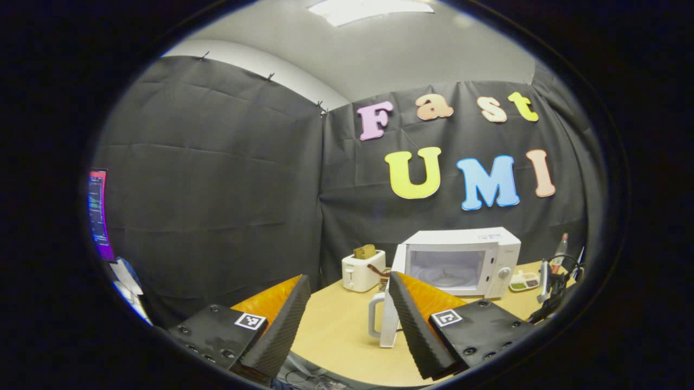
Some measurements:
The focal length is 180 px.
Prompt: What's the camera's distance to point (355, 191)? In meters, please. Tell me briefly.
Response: 1.153 m, roughly.

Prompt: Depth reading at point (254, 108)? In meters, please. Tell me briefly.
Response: About 0.886 m from the camera.

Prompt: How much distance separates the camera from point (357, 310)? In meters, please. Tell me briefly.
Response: Somewhere near 0.516 m.

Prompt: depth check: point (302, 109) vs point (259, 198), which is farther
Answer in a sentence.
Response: Point (302, 109) is farther.

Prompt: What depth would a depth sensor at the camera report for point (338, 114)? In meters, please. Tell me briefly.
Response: 1.393 m from the camera.

